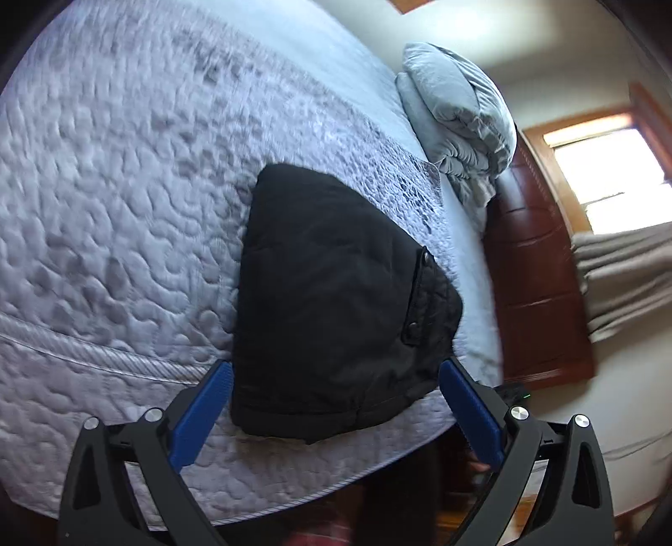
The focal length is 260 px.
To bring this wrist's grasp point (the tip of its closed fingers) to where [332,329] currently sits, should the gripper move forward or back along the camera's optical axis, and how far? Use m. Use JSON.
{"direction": "forward", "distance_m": 0.066}

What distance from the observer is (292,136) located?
34.6 cm

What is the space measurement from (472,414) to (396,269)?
0.20 meters

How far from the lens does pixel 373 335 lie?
0.23 m

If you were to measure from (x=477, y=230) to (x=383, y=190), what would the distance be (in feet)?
3.19

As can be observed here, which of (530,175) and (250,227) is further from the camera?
(530,175)

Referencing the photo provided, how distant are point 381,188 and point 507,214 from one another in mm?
1184

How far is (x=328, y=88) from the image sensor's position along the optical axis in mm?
506

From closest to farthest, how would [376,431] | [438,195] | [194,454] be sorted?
[194,454] → [376,431] → [438,195]

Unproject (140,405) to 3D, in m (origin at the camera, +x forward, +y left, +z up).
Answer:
(0.132, 0.139, -0.085)

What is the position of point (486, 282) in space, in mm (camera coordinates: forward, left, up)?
(1120, -747, 17)

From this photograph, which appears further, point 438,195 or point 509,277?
point 509,277

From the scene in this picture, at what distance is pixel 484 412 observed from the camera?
0.236 ft

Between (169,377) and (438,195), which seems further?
(438,195)

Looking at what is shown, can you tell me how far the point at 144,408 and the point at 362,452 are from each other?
0.899 ft

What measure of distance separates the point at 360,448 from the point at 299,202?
30.7cm

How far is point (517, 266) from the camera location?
115.2cm

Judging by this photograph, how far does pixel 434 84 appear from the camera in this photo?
32.10 inches

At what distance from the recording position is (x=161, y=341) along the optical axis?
0.530 feet

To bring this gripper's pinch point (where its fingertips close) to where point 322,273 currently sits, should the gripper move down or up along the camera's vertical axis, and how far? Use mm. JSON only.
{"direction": "up", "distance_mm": 44}

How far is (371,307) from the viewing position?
0.748 feet

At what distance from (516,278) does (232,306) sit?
55.49 inches

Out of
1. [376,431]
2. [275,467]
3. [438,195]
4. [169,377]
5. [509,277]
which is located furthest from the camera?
[509,277]

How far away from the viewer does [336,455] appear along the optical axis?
0.26 meters

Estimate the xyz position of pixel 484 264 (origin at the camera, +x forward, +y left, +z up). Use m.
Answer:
(1.188, -0.783, 0.112)

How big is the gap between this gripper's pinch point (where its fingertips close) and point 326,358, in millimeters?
61

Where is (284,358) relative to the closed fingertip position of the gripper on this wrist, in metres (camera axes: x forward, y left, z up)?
(0.048, 0.036, -0.017)
